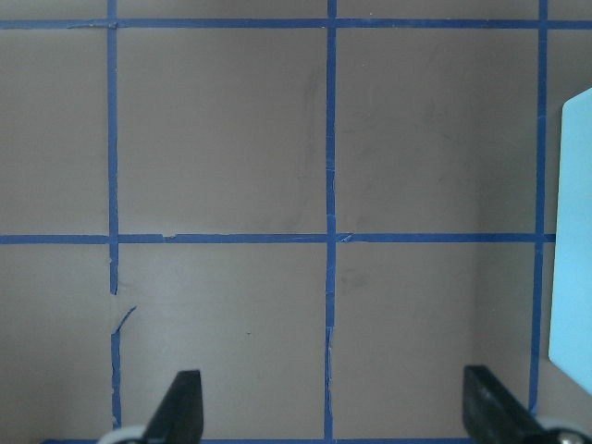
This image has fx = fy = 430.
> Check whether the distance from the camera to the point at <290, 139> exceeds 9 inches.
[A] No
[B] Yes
B
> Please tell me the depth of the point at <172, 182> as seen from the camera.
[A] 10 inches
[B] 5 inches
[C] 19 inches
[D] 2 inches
C
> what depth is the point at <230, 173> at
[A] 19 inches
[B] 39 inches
A
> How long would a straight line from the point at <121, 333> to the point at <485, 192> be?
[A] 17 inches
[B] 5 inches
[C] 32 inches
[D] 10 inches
A
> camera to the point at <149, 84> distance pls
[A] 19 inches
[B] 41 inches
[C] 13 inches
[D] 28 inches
A
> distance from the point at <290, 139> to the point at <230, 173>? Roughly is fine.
3 inches
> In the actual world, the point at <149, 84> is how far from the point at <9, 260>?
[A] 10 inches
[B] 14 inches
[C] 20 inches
A
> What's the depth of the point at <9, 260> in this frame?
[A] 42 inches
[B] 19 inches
B
